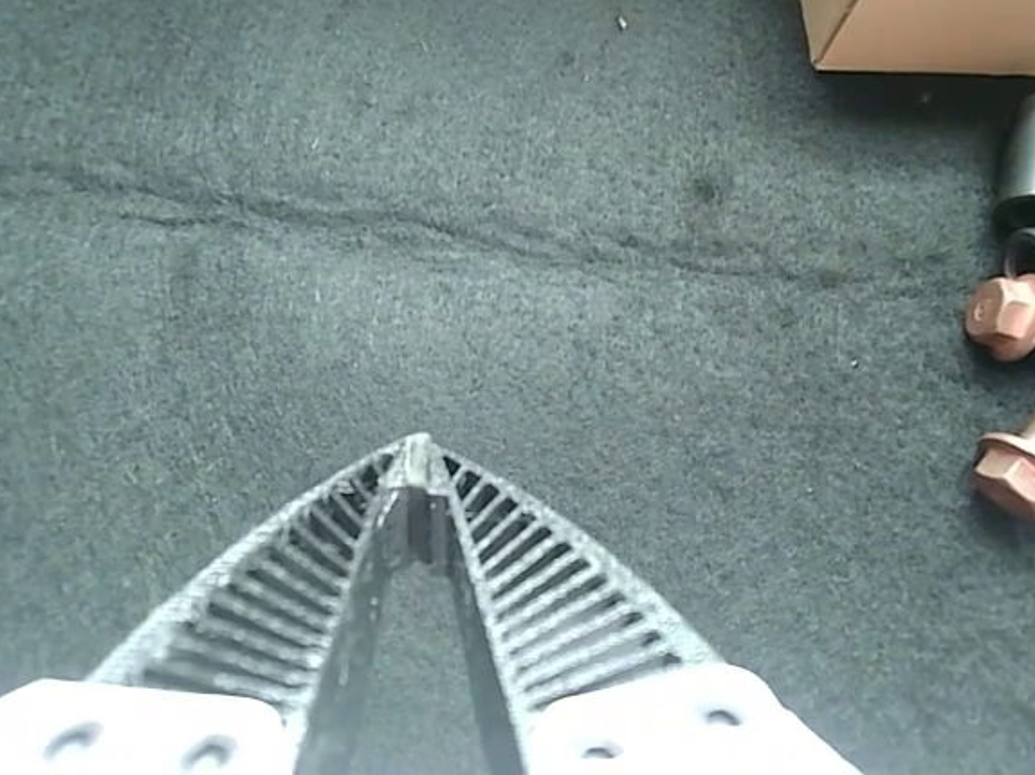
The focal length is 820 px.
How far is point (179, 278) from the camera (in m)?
0.181
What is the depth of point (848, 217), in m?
0.200
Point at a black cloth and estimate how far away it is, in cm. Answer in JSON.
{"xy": [311, 188], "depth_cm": 19.2}
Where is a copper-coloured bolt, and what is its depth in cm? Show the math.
Location: (1016, 316)
Edges: (1020, 279), (1028, 352)
Apparent size = sqrt((1028 - 1020)^2 + (352 - 279)^2) = 73 px
Real size ≈ 1.6 cm
Distance = focal length * real size / apparent size = 820 * 1.6 / 73 = 18.0 cm
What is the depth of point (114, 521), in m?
0.161
